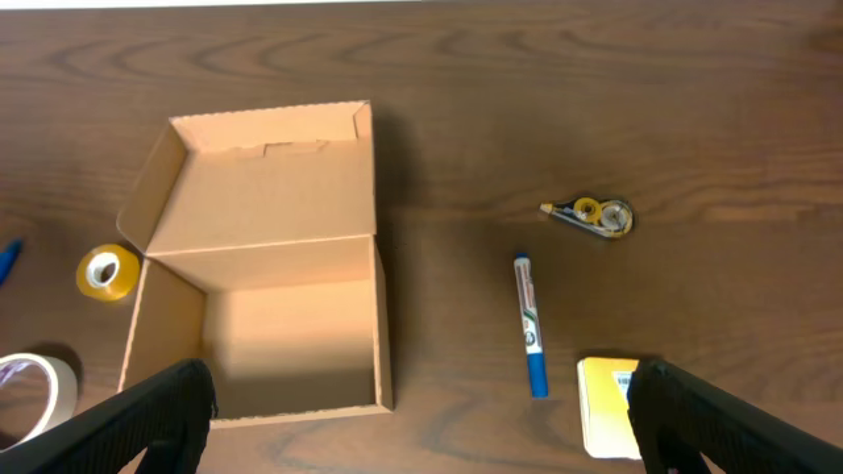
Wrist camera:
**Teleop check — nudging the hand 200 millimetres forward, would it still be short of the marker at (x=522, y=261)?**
yes

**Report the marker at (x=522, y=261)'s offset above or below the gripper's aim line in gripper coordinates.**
down: 130 millimetres

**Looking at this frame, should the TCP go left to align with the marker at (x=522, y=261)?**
no

